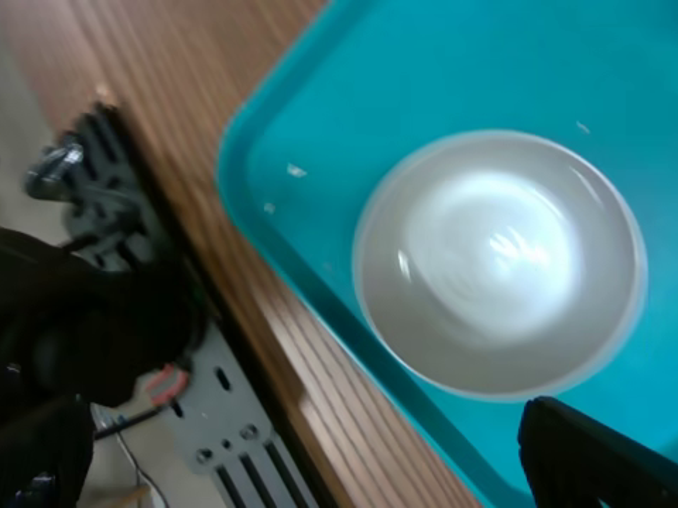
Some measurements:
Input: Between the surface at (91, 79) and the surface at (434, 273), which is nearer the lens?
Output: surface at (434, 273)
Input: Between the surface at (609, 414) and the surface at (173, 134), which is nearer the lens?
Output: surface at (609, 414)
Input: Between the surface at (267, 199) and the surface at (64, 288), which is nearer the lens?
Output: surface at (64, 288)
